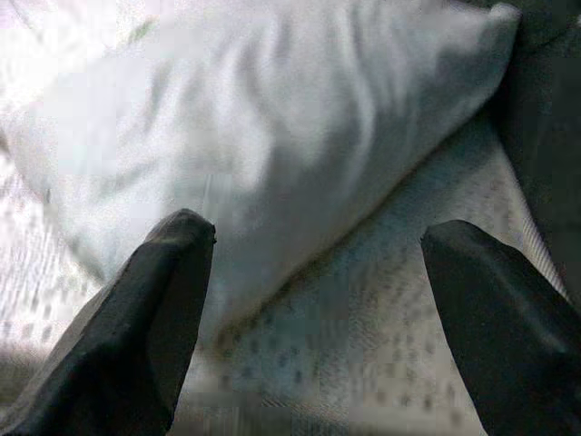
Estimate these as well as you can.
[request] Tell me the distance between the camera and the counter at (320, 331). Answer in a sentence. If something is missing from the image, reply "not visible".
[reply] not visible
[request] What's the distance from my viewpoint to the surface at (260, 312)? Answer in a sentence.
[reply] The surface at (260, 312) lies at roughly 32.7 centimeters from the camera.
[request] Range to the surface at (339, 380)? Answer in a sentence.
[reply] The camera sees the surface at (339, 380) at a depth of 29.1 centimeters.
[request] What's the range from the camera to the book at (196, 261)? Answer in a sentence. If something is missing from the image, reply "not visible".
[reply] not visible
